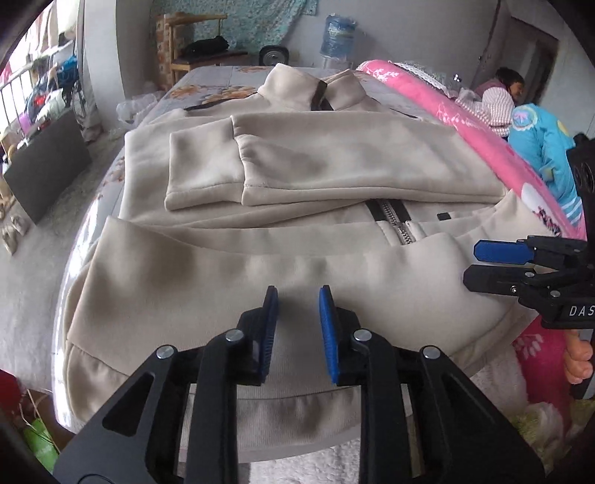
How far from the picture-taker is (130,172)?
0.534ft

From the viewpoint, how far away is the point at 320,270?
141 millimetres

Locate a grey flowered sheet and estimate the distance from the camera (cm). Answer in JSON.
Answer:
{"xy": [208, 89], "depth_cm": 35.3}

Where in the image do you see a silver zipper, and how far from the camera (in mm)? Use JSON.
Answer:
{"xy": [400, 223], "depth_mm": 180}

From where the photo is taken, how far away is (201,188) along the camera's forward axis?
157 mm

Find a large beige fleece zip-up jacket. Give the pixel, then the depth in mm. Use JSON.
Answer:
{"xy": [298, 164], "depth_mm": 196}

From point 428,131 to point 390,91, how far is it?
0.263m

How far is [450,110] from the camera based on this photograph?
41.8 centimetres

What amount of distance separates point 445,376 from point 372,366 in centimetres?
2.6

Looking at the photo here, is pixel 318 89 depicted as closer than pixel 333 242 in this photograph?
No

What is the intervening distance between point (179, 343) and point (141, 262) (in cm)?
5.4

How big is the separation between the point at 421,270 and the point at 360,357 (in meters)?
0.101

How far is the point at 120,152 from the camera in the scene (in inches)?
8.48

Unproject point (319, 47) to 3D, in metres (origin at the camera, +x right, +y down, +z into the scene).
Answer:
(0.176, -1.630, 1.453)

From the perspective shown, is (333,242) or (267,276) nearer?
(267,276)

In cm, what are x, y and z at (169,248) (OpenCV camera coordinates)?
(-8.1, 0.7, 12.7)

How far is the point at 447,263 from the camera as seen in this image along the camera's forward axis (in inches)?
5.76

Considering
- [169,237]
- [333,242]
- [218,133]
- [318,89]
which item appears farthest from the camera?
[318,89]

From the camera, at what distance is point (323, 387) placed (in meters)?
0.101

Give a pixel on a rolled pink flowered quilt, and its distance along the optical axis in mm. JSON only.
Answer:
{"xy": [446, 112], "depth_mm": 417}

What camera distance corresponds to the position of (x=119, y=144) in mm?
999
